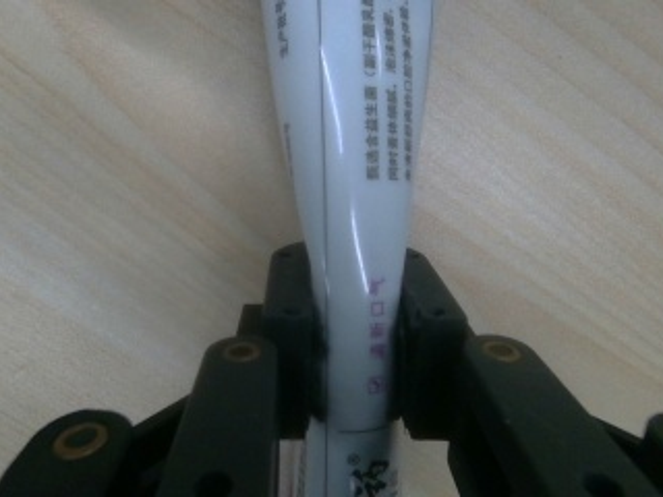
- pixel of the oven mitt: can't see any oven mitt
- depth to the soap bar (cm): soap bar not visible
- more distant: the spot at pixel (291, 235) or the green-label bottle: green-label bottle not found
